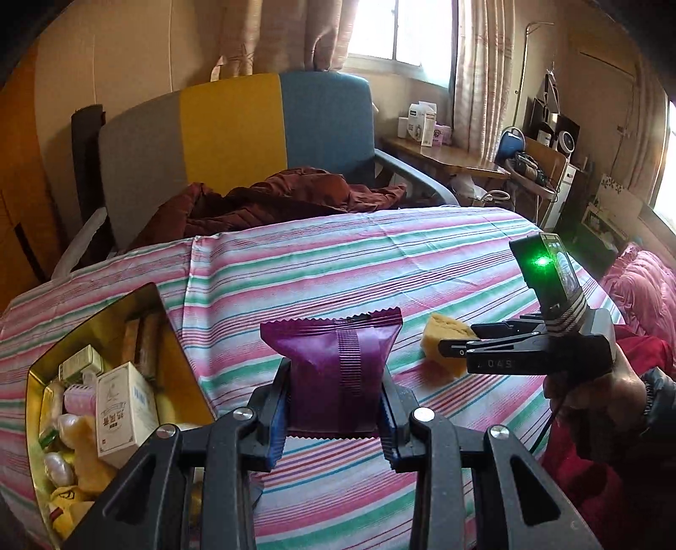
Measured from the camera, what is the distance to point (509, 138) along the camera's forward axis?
4.313 ft

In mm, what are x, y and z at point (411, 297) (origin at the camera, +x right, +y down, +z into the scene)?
(111, 2, 355)

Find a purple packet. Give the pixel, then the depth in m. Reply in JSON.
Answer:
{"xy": [334, 372], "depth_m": 0.090}

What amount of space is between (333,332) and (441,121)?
1.699 m

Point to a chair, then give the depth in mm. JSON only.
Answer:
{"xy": [237, 127], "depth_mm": 737}

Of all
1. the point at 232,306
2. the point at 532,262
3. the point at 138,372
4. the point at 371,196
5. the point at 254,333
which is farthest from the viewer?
the point at 371,196

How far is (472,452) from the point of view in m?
0.060

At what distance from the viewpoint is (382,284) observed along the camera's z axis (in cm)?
37.2

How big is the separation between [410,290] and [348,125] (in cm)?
83.2

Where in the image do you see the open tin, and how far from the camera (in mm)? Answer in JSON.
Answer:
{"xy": [168, 359], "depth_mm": 259}

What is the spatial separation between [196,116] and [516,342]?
3.421ft

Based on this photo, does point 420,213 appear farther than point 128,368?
Yes

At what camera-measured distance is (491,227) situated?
543mm

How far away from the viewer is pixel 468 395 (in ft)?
0.795

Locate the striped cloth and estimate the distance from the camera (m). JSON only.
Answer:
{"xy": [338, 262], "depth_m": 0.402}

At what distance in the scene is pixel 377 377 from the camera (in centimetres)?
9.0

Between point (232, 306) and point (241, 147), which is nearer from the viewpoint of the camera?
point (232, 306)

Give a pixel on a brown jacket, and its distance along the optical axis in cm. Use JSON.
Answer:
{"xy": [271, 199], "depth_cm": 54.8}

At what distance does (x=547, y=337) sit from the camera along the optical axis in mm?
143

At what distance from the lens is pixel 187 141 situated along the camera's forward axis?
0.699m

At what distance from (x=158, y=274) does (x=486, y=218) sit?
2.448 ft

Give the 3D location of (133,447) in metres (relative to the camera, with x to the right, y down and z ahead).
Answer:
(-0.158, 0.121, 0.135)
